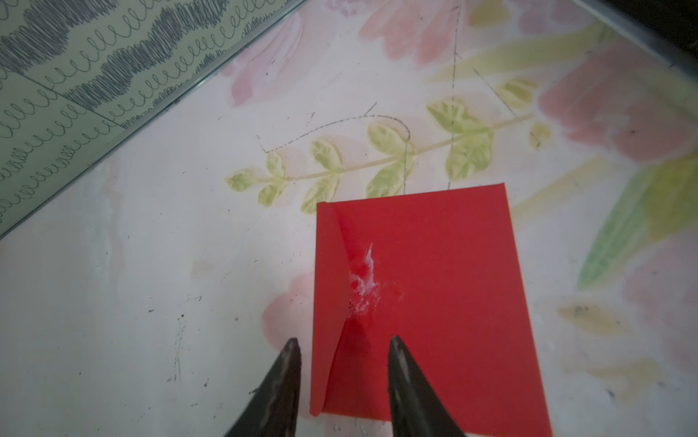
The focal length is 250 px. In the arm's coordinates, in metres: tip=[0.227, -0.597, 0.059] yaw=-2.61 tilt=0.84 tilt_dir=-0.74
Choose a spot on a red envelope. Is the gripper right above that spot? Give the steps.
Red envelope: at (434, 303)
Spot straight below the gripper: (369, 336)
Gap right in the image ≈ 0.036 m
Gap up in the image ≈ 0.015 m
Image right, in the arm's axes = (cos(yaw), sin(yaw)) = (cos(-2.61), sin(-2.61)) = (-0.862, -0.507)
Image up, in the arm's axes = (-sin(yaw), cos(yaw)) = (0.507, -0.862)
Move = gap right * image right + gap up * image up = 0.036 * (-0.862, -0.507) + 0.015 * (0.507, -0.862) = (-0.023, -0.031) m
Target = tip + move = (0.227, -0.597) + (-0.023, -0.031) = (0.204, -0.628) m
Length of the move = sqrt((-0.023)^2 + (-0.031)^2) = 0.039 m
Lined up (within 0.02 m)? 0.039 >= 0.02, so no
